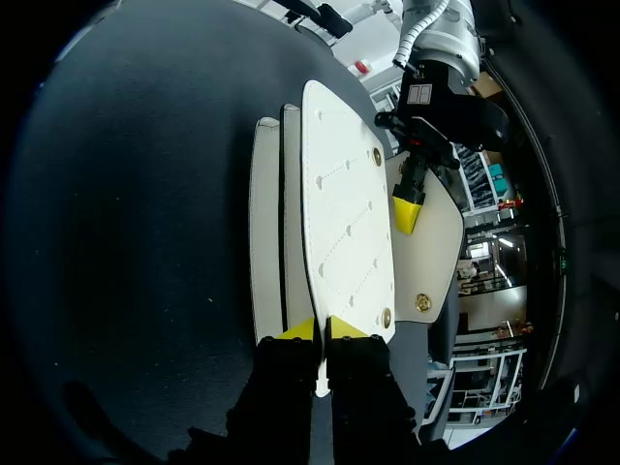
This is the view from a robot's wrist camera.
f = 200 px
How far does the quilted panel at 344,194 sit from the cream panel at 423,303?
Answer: 151 millimetres.
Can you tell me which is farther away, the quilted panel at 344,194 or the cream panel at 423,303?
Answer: The cream panel.
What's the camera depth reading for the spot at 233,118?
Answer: 153 millimetres.
